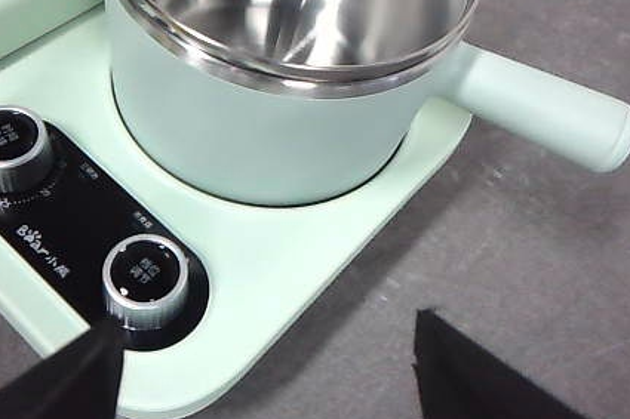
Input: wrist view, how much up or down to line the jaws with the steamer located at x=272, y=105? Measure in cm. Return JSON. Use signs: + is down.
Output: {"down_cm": -0.8}
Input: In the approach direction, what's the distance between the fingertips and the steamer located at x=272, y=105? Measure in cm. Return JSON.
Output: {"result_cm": 13.2}
